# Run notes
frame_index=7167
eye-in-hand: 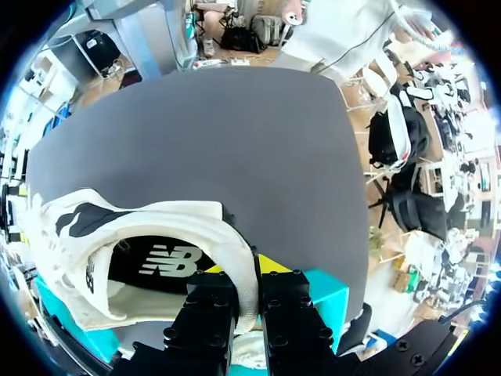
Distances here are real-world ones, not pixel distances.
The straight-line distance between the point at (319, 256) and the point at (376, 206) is 1297 mm.
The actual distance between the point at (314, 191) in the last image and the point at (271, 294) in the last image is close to 395 mm.
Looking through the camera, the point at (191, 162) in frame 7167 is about 383 mm away.
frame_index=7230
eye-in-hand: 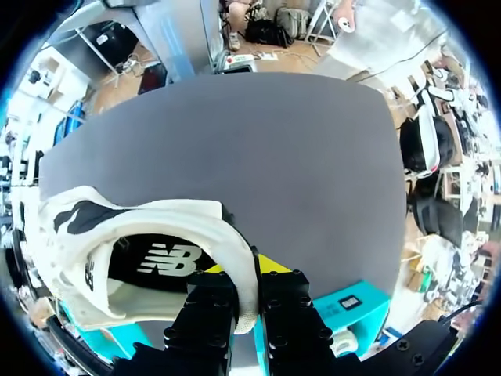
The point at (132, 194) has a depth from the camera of 345 mm.
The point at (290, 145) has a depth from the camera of 369 mm.
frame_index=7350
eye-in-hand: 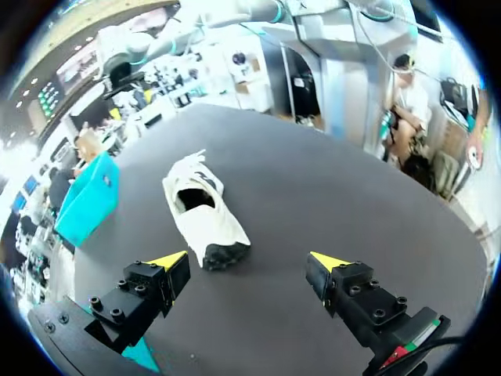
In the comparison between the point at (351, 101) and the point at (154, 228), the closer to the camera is the point at (154, 228).
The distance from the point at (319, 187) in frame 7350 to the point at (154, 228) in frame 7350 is 377 mm.
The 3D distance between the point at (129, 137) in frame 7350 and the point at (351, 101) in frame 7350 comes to 3107 mm.
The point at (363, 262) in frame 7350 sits 193 mm from the camera.
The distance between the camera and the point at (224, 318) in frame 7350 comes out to 189 mm.
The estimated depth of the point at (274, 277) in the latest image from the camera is 220 mm.
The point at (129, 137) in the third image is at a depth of 2238 mm.
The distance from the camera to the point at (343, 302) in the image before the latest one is 320 mm.
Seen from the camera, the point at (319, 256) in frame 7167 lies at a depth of 417 mm.
